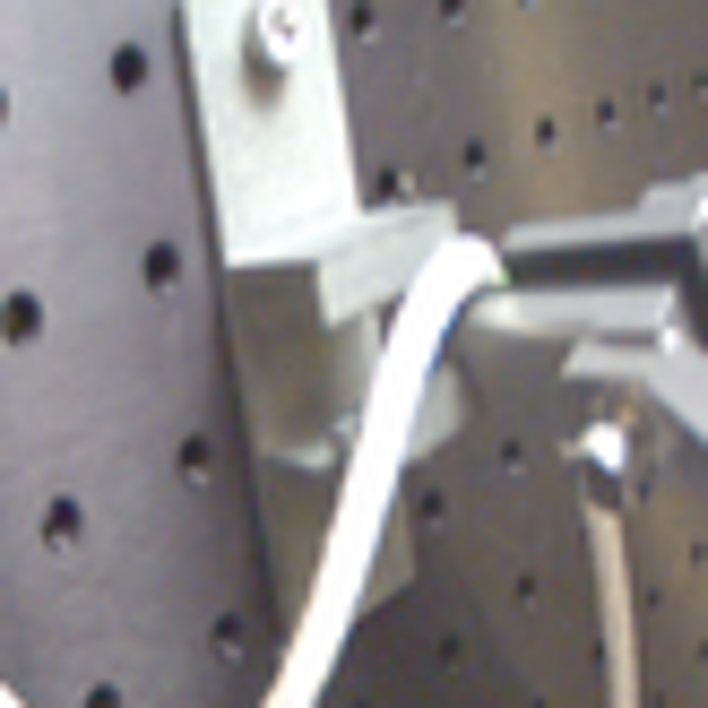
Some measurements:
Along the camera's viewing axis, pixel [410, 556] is 6.8 in out.
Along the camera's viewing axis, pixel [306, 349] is 6.1 in out.
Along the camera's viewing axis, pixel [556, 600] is 8.2 in out.
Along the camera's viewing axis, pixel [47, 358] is 5.2 in out.
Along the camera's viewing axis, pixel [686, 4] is 9.5 in out.
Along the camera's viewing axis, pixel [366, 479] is 5.0 in out.
